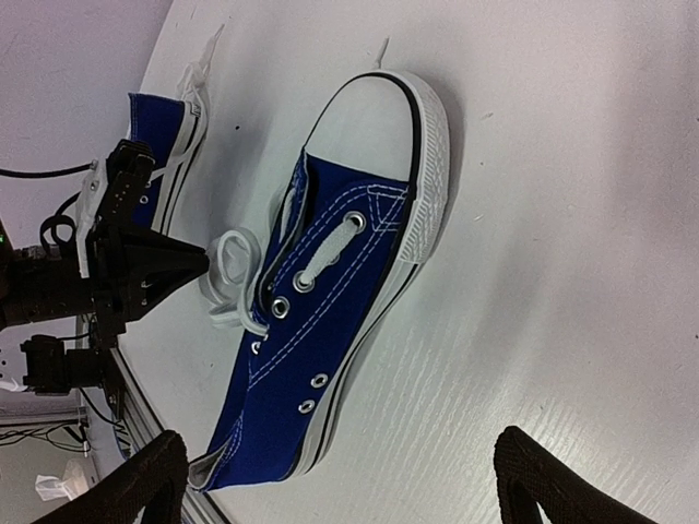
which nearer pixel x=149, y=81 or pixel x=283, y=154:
pixel x=283, y=154
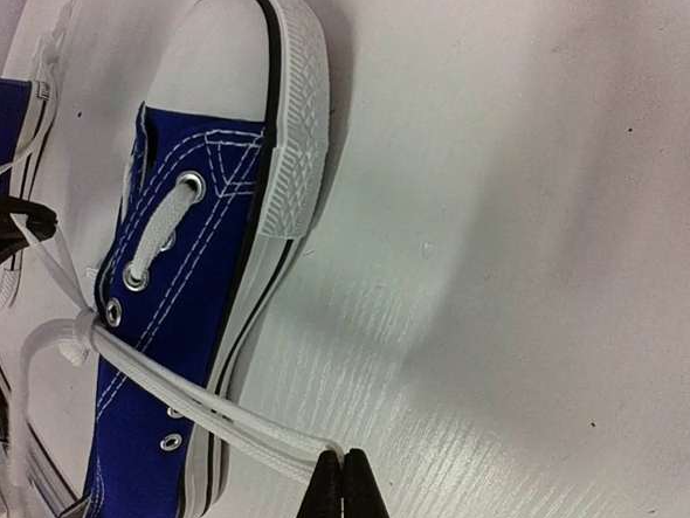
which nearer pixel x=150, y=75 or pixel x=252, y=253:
pixel x=252, y=253
